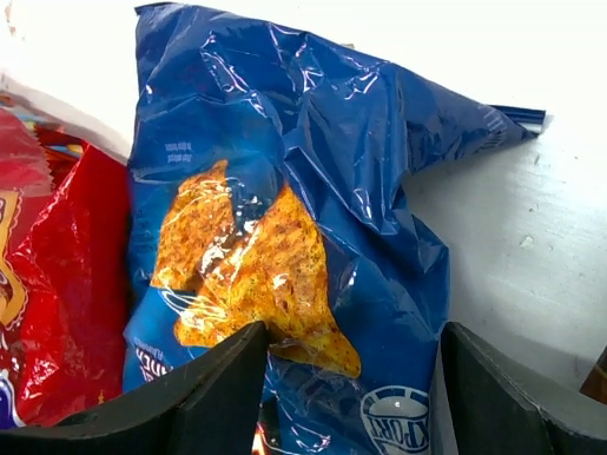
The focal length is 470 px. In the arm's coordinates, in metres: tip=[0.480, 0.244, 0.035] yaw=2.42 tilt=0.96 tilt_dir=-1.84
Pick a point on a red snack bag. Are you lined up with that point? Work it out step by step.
Red snack bag: at (48, 193)
Going straight down, the gripper lands at: (354, 333)
Gap right in the picture ≈ -0.135 m
Gap up in the picture ≈ 0.050 m
Picture right, in the arm's axes = (cos(yaw), sin(yaw)) = (cos(2.42), sin(2.42)) = (-0.751, 0.661)
Picture up, in the arm's axes = (-sin(yaw), cos(yaw)) = (-0.661, -0.751)
Move = gap right × picture right + gap up × picture up = -0.135 × (-0.751, 0.661) + 0.050 × (-0.661, -0.751) = (0.068, -0.127) m
Target = tip + move = (0.480, 0.244) + (0.068, -0.127) = (0.548, 0.117) m
Distance to move = √(0.068² + (-0.127)²) = 0.144 m
Lined up (within 0.02 m)? 0.144 ≥ 0.02, so no
